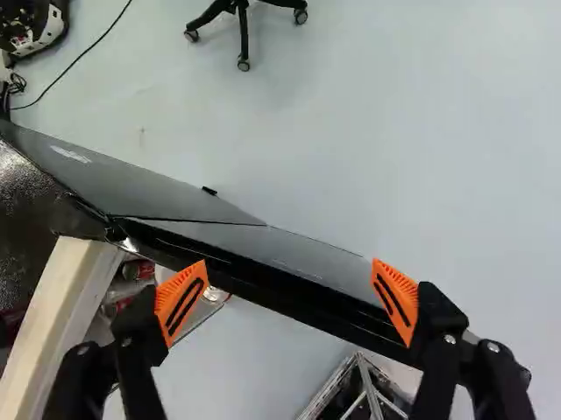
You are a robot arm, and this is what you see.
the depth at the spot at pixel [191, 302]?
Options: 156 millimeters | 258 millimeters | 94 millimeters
156 millimeters
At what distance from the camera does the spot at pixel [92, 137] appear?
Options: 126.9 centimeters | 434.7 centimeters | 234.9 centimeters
126.9 centimeters
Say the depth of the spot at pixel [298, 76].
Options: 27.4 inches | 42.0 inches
42.0 inches
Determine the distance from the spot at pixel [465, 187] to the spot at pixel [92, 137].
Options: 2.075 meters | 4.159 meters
2.075 meters
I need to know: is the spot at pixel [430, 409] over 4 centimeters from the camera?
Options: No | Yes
Yes
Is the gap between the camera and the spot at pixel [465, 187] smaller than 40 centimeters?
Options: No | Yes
No
